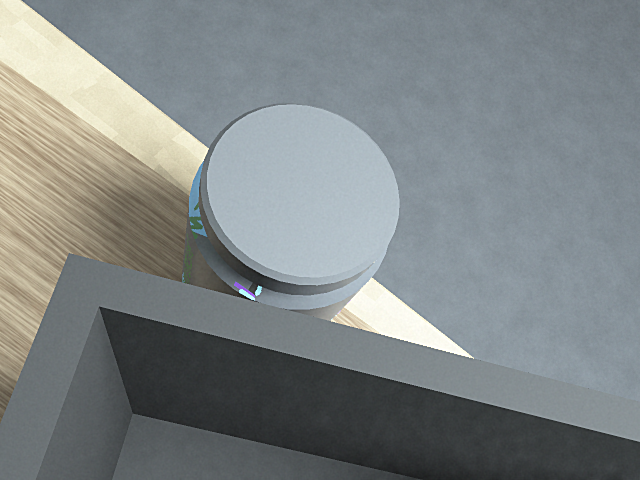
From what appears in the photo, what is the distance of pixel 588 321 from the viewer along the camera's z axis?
1213 millimetres

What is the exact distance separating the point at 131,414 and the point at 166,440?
0.019 m

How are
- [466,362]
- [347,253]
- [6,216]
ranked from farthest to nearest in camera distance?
[6,216]
[347,253]
[466,362]

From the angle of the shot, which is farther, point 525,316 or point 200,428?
point 525,316

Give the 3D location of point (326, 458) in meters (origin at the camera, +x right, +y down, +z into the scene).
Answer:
(0.003, 0.101, 0.282)

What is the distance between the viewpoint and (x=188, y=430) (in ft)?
0.896

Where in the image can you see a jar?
[290, 210]

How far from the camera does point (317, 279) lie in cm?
19.9

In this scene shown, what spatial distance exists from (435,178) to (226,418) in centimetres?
108.3

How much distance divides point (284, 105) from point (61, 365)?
5.25 inches

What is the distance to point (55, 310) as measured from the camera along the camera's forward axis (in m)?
0.119

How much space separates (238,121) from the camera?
0.214m

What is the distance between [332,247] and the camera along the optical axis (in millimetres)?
204

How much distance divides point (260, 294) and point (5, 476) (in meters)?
0.112

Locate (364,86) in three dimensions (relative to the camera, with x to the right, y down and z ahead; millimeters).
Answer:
(95, -328, 1307)

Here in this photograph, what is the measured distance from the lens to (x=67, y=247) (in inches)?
11.60

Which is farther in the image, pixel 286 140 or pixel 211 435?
pixel 211 435

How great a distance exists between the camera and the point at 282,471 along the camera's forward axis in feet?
0.905
